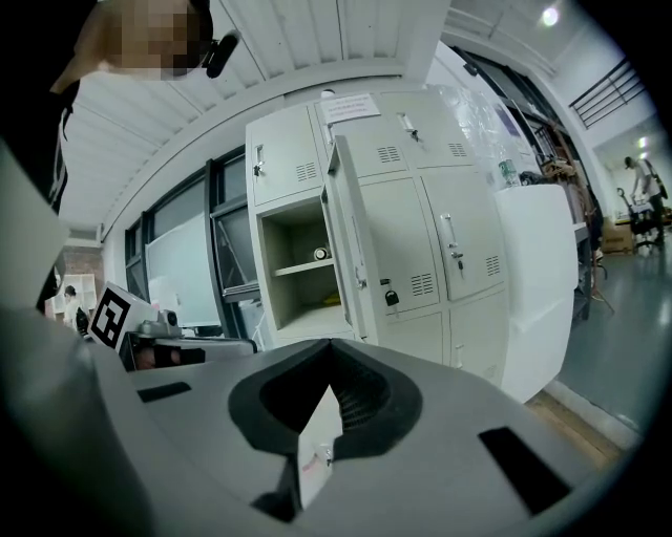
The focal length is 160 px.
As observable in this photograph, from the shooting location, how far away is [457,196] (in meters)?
0.437

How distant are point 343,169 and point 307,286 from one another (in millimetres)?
740

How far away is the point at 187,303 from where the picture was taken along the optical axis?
1499mm

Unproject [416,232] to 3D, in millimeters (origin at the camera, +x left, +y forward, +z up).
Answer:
(-262, 457, 94)

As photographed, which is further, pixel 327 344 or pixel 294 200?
pixel 294 200

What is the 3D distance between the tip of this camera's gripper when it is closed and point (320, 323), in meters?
0.442

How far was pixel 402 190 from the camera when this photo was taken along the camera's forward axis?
463 mm

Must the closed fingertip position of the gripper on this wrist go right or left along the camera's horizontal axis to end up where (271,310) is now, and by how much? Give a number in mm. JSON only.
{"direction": "left", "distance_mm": 203}

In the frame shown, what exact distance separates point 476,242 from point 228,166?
7.614ft

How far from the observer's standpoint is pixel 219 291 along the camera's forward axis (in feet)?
4.334

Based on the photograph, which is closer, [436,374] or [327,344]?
[436,374]

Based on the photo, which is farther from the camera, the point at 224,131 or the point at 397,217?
the point at 224,131

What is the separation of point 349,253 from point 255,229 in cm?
37.1

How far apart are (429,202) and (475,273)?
283 millimetres

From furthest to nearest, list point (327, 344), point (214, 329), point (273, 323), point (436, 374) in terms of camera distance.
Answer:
point (214, 329)
point (273, 323)
point (327, 344)
point (436, 374)

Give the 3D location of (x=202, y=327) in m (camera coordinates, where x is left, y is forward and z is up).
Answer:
(1.572, 1.514, -0.792)

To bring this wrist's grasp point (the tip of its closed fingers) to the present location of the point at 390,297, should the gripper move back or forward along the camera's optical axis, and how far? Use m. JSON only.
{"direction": "forward", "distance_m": 0.166}

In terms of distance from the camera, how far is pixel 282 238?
0.768 meters

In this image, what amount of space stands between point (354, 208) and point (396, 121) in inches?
21.56

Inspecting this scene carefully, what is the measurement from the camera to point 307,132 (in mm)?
504

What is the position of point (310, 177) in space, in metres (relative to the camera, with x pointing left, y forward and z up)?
(0.076, 0.501, 0.289)

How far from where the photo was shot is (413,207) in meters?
0.459

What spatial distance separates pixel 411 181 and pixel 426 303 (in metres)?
0.399

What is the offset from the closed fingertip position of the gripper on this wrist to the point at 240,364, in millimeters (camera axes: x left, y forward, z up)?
(37, -44, 3)

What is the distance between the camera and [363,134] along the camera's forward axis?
1.570 ft

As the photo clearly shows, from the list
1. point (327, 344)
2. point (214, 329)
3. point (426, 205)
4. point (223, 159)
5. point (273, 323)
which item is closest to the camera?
point (327, 344)

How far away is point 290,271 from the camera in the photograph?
21.54 inches
